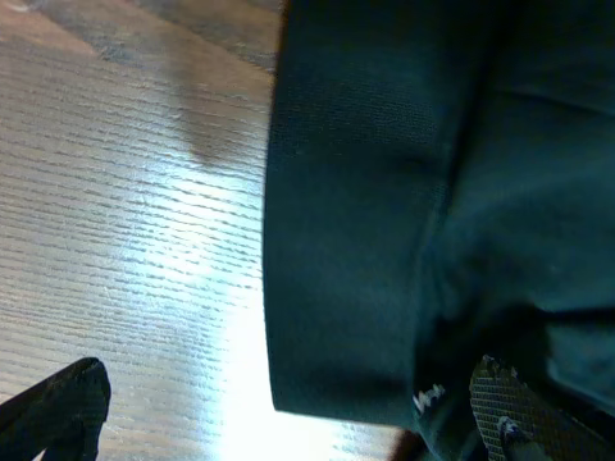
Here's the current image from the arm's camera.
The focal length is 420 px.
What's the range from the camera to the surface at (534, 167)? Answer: 151 mm
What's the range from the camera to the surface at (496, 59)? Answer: 140 mm
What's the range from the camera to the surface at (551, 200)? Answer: 158 mm
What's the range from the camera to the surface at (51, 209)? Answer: 152 mm
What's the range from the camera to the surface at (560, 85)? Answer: 141 mm
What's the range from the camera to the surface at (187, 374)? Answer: 189 mm
